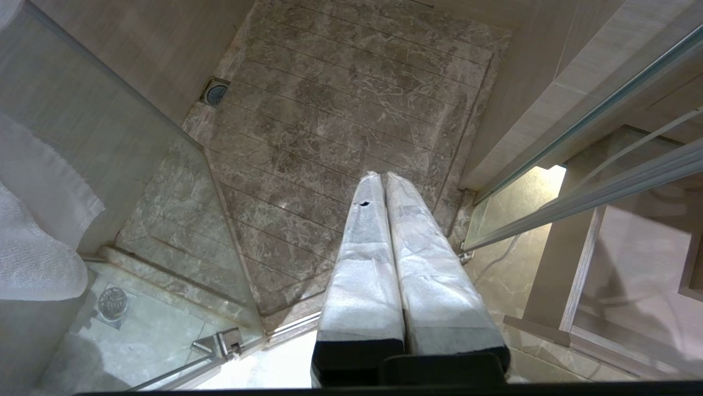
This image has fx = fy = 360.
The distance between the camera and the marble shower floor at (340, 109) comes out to 1.063 meters.
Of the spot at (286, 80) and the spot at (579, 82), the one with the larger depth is the spot at (286, 80).
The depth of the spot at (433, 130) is 1.034 meters.
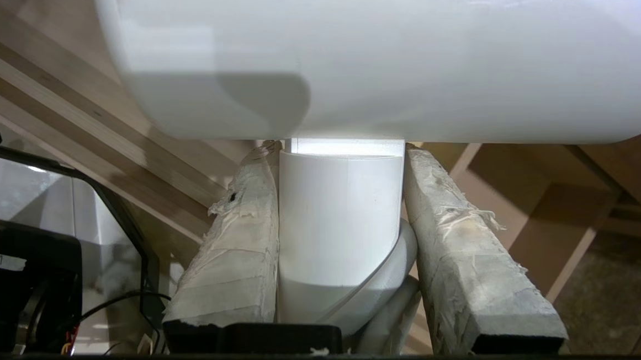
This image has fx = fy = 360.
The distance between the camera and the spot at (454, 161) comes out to 0.506 meters.
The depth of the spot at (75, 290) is 0.547 meters.
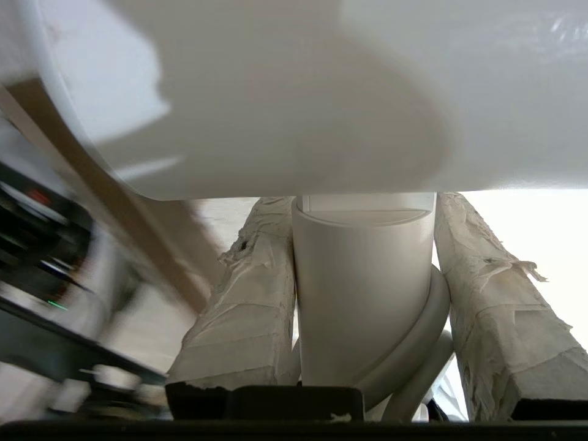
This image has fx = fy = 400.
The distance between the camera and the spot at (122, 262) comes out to 0.969 meters.
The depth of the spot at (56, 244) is 0.968 meters.
